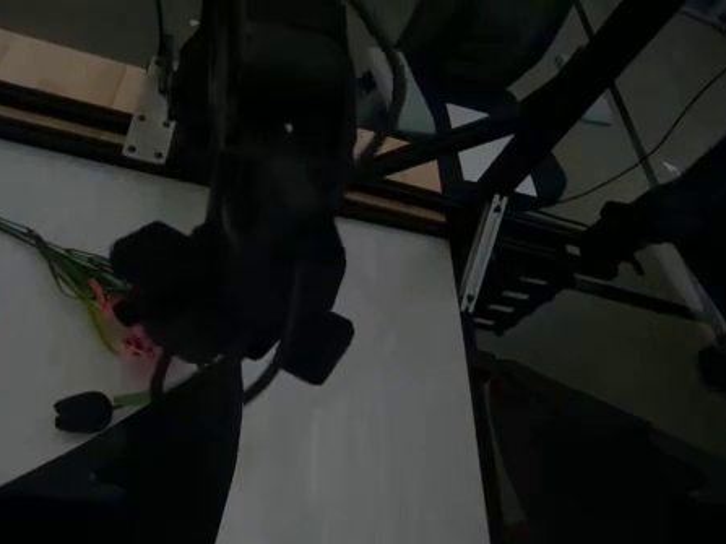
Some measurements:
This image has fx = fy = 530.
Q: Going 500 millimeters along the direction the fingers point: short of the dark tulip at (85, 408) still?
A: Nope.
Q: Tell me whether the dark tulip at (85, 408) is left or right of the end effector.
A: left
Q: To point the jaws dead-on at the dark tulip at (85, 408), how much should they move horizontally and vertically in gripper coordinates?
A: 216 millimeters to the left, 186 millimeters down.
